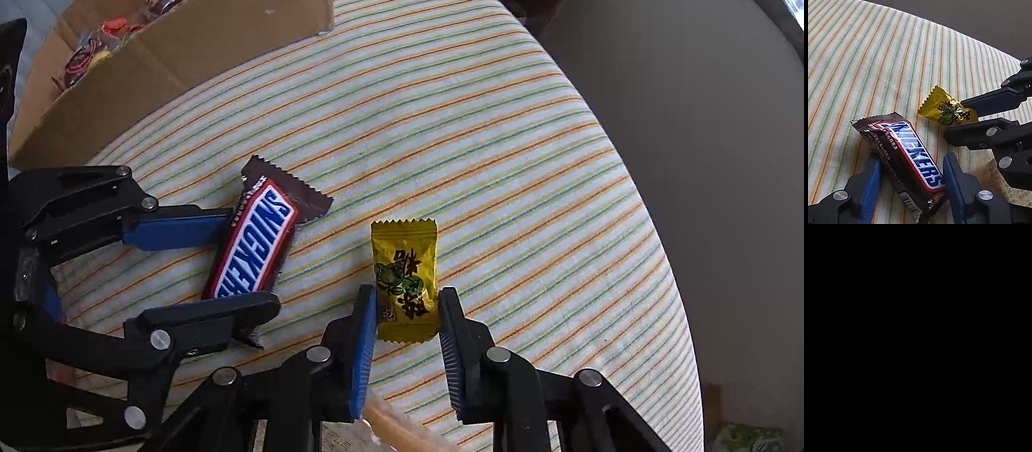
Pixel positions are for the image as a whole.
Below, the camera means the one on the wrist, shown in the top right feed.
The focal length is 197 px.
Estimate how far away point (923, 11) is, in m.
0.625
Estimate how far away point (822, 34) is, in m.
0.169
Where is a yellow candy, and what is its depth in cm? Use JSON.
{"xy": [942, 109], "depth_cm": 15.4}
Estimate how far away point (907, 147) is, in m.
0.114
